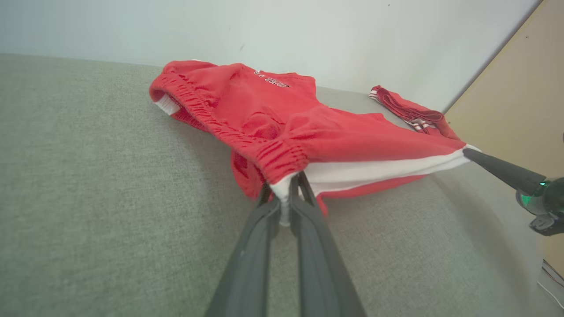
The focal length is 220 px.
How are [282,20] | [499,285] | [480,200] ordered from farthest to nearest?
[282,20] > [480,200] > [499,285]

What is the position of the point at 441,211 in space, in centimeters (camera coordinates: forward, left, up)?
(28.6, -21.7, -6.0)

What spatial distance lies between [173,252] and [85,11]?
0.450 meters

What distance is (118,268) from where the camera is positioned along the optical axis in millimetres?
111

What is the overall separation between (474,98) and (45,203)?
5.246ft

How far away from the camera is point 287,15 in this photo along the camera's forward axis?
0.489 meters

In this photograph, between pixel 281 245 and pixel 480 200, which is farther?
pixel 480 200

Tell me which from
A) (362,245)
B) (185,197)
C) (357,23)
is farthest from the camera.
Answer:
(357,23)

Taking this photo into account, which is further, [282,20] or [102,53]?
[282,20]

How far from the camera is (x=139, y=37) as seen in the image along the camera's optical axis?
390 millimetres

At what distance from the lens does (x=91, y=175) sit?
0.455 feet

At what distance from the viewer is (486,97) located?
3.535ft

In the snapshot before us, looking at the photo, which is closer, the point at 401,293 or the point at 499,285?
the point at 401,293

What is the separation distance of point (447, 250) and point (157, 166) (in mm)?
308

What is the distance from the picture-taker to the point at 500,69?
1.014 meters

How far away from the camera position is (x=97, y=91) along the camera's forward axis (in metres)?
0.201

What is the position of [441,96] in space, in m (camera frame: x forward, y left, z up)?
(1.068, -0.812, 0.366)

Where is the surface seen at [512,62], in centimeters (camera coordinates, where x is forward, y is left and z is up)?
(97.3, -112.2, 51.6)

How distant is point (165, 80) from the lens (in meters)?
0.181

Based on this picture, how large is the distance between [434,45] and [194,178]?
0.999 metres

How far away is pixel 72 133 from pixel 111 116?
0.034 meters

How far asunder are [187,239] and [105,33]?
441 mm

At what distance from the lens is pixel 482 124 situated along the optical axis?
3.613 feet
